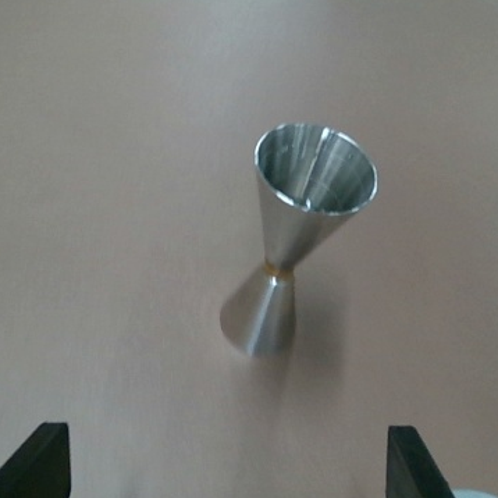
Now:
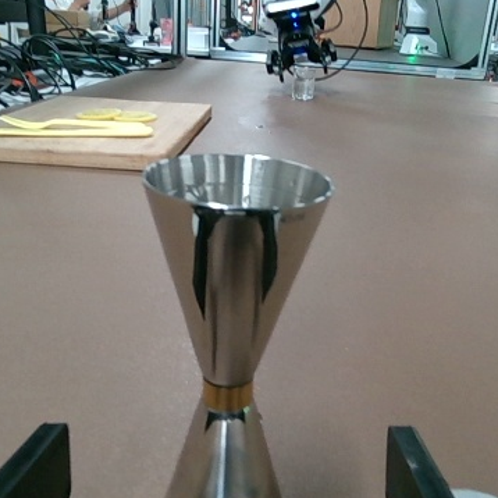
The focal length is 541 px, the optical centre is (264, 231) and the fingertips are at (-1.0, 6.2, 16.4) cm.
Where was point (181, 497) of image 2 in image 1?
[237, 306]
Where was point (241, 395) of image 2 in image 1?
[287, 276]
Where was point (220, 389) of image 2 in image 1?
[274, 268]
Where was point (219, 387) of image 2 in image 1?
[273, 266]
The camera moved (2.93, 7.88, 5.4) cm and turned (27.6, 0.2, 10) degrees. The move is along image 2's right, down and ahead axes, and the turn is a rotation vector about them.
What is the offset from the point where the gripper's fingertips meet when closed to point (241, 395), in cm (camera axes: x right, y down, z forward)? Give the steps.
Same point in image 1: (287, 276)
Lens distortion: small
Corrected for the turn = (287, 276) rotated by (-27.6, -0.2, -10) degrees = (324, 566)
Disparity in y = 566 - 395 = 171 px
Pixels from centre = 566 - 231 = 335 px
Depth = (focal length * move down - pixels from centre * move ahead) / disparity = (541 * 7.88 - 335 * 5.4) / 171 = (4263.08 - 1809) / 171 = 2454.08 / 171 = 14.4 cm
Right of the camera = (x - centre x) * depth / focal length = (241 - 264) * 14.4 / 541 = -0.6 cm
Down from the camera = (y - centre y) * depth / focal length = (395 - 231) * 14.4 / 541 = 4.4 cm
From the fingertips = (right, down, depth) - fingertips = (-0.6, 4.4, 14.4) - (-1.0, 6.2, 16.4) = (0.4, -1.8, -2.0) cm
If I closed now, would that point be between the fingertips? no
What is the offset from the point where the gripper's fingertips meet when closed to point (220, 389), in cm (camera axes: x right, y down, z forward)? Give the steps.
Same point in image 1: (274, 268)
Lens distortion: small
Corrected for the turn = (274, 268) rotated by (-27.6, -0.2, -10) degrees = (307, 558)
Disparity in y = 558 - 389 = 169 px
Pixels from centre = 558 - 231 = 327 px
Depth = (focal length * move down - pixels from centre * move ahead) / disparity = (541 * 7.88 - 327 * 5.4) / 169 = (4263.08 - 1765.8) / 169 = 2497.28 / 169 = 14.8 cm
Right of the camera = (x - centre x) * depth / focal length = (220 - 264) * 14.8 / 541 = -1.2 cm
Down from the camera = (y - centre y) * depth / focal length = (389 - 231) * 14.8 / 541 = 4.3 cm
From the fingertips = (right, down, depth) - fingertips = (-1.2, 4.3, 14.8) - (-1.0, 6.2, 16.4) = (-0.2, -1.9, -1.6) cm
If I closed now, would that point be between the fingertips? no
